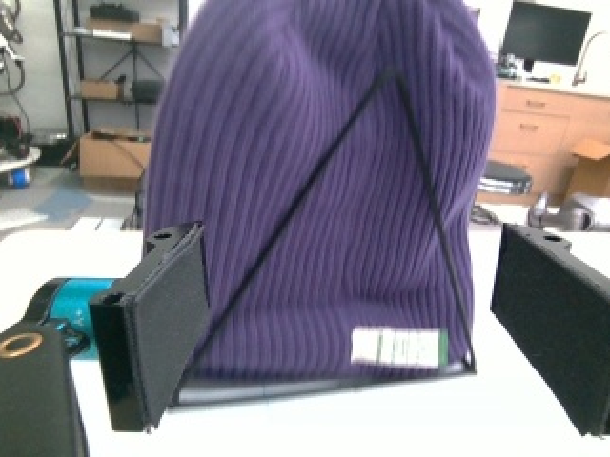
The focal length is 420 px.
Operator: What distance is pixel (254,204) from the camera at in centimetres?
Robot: That's 18.9 centimeters.
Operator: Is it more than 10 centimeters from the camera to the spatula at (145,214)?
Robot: I don't see a spatula.
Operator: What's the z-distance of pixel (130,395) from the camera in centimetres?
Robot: That's 7.0 centimeters.
